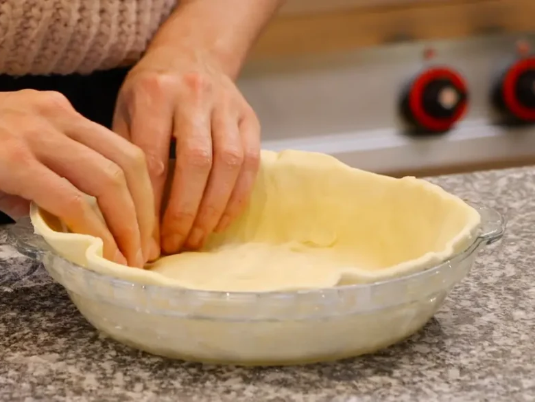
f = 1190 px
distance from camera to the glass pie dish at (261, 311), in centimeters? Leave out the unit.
56.1
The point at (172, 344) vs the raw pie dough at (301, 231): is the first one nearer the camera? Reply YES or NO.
YES
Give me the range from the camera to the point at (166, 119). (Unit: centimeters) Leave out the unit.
74.0
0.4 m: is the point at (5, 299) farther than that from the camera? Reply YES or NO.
YES
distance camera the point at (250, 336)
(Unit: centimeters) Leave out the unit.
57.1
